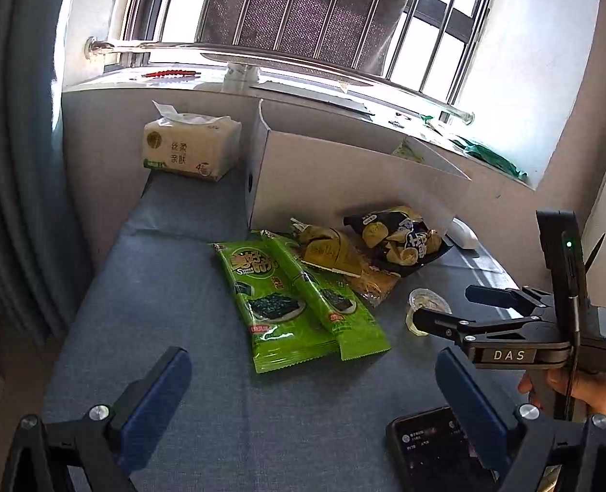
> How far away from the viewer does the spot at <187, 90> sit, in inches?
The depth is 17.4 in.
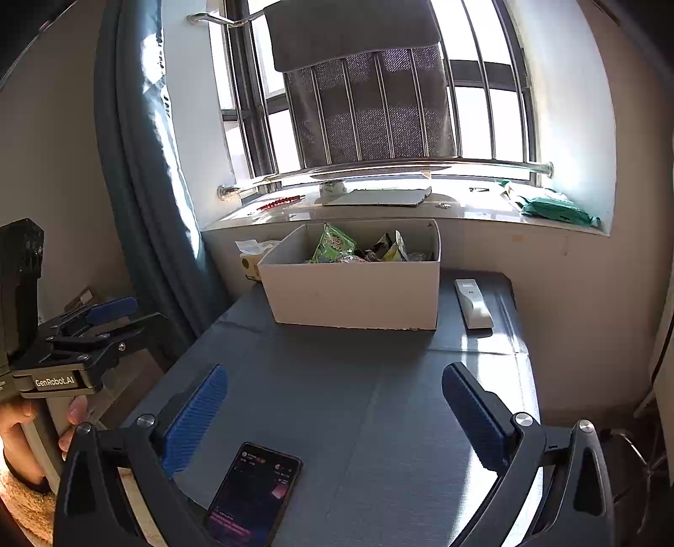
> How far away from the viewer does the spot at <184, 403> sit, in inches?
The depth is 3.0 in.
